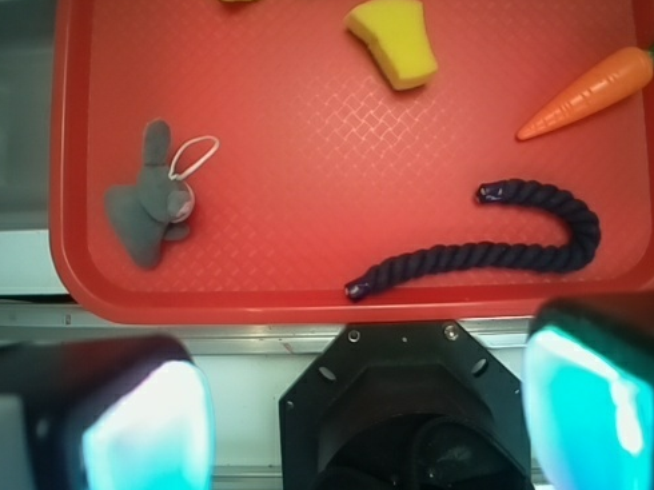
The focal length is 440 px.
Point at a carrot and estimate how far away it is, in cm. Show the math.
Position in the image: (593, 90)
Edges: (593, 67), (615, 103)
Size in the image = √((615 - 593)² + (103 - 67)²) = 42 px
Actual size ≈ 2.9 cm
Depth = focal length · actual size / size in the image = 440 · 2.9 / 42 = 30.4 cm
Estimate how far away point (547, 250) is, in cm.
29.0
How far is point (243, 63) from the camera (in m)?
0.303
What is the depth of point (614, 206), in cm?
29.9
